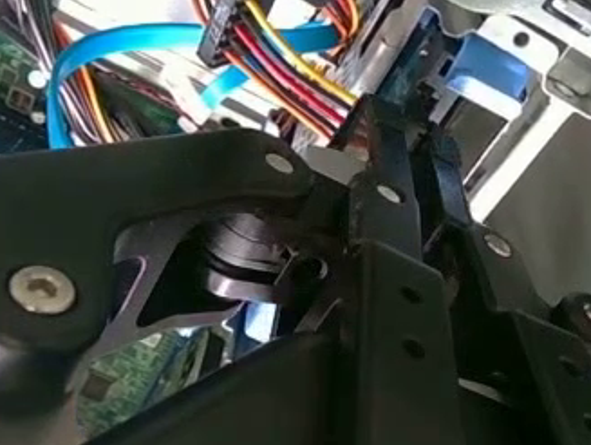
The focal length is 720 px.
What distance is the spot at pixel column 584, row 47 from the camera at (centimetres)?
13.1cm
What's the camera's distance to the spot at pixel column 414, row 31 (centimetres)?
15.8cm
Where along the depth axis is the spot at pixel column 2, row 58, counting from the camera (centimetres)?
31.6cm
